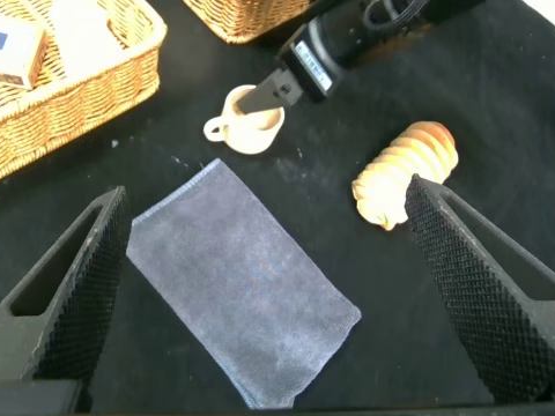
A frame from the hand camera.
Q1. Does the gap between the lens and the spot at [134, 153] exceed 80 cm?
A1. no

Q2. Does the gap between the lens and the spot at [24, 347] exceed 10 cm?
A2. no

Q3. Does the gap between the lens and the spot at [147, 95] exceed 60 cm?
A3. no

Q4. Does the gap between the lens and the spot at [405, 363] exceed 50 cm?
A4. no

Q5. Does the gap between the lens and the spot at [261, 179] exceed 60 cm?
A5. no

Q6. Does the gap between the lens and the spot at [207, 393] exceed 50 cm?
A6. no

